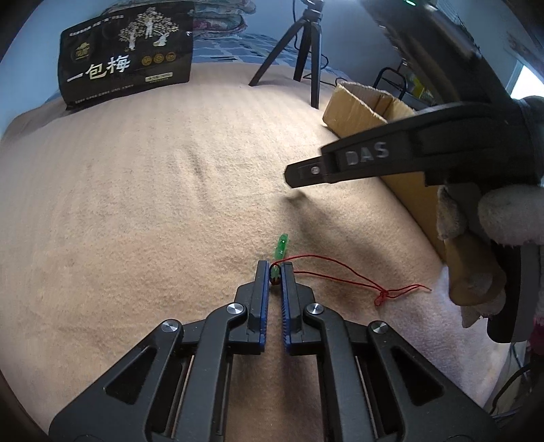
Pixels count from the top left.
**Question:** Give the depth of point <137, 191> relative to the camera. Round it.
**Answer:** about 14 cm

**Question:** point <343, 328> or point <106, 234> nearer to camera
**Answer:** point <343, 328>

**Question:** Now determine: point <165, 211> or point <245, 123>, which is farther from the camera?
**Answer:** point <245, 123>

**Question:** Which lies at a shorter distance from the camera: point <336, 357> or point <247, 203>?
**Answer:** point <336, 357>

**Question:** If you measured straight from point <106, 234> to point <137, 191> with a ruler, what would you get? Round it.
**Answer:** about 4 cm

